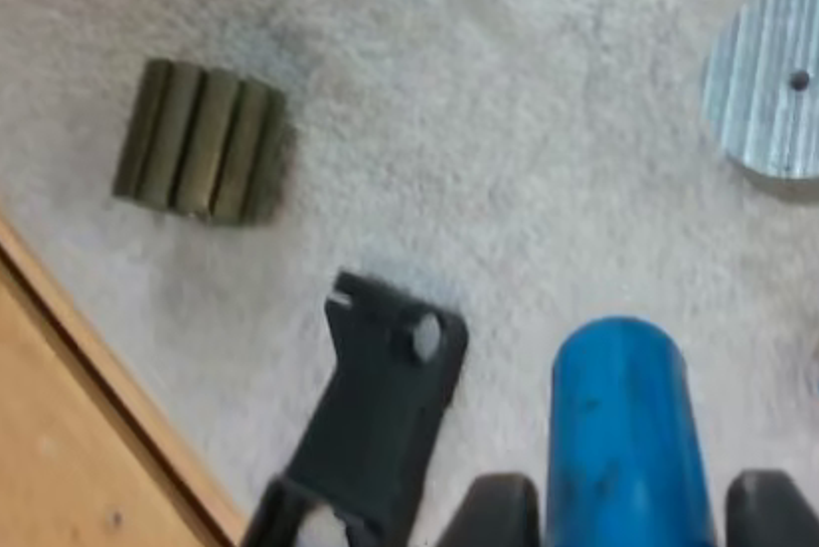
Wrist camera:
Input: If you traced a finger across the picture starting from its right side, would it hit the grey disc after the metal fixture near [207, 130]?
Output: No.
Input: On a mirror-reversed display of this view, which side of the metal fixture would the black bracket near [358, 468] show up on, left or right?
Output: Left.
Input: Suppose the camera were aimed squarely at the black bracket. Which way, left or right, should it pan to center the grey disc?
Output: Right.
Input: Cropping away the lower part of the picture bit by bit, which of the black bracket or the metal fixture is the last to remain?
Output: The metal fixture.
